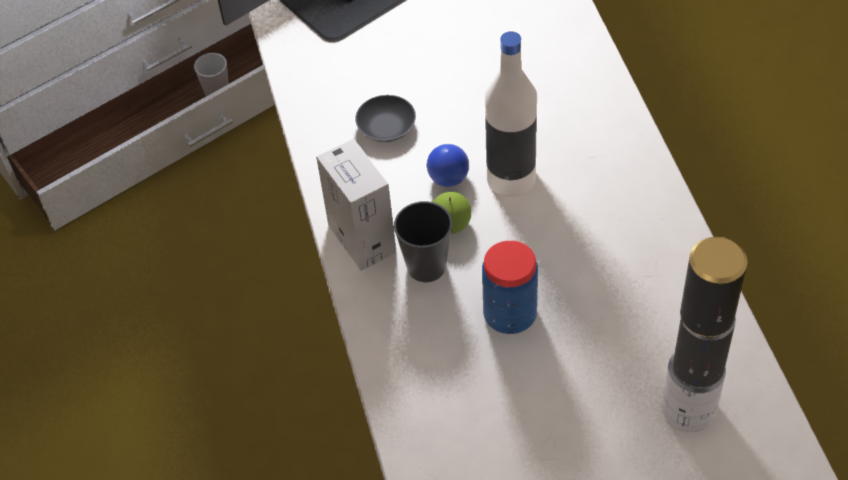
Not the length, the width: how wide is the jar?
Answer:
roughly 0.08 metres
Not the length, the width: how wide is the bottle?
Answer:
roughly 0.07 metres
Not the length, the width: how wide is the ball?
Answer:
roughly 0.06 metres
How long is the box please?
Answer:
roughly 0.19 metres
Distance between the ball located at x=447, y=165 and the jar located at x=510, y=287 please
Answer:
roughly 0.28 metres
